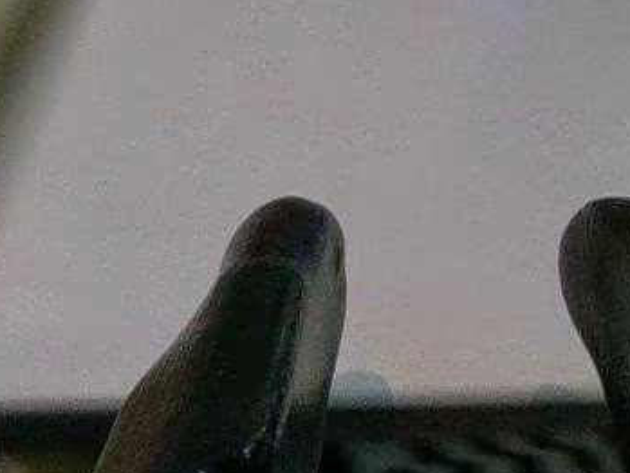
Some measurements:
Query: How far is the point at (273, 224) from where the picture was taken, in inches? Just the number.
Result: 4
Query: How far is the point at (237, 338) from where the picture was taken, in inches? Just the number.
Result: 3
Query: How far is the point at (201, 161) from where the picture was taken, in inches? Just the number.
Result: 10
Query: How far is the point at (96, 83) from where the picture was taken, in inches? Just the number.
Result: 12
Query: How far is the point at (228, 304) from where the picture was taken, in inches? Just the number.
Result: 3
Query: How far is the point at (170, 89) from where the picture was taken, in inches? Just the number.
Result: 12
